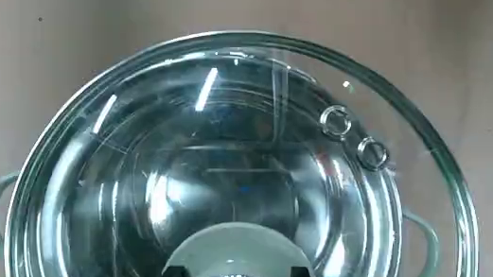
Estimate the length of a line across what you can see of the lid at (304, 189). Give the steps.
Actual size ~ 22.1 cm
Endpoints: (20, 173), (469, 199)
Size in pixels = sqrt((469 - 20)**2 + (199 - 173)**2) = 450 px
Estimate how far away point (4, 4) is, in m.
0.331
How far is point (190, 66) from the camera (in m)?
0.193
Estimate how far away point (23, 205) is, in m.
0.183
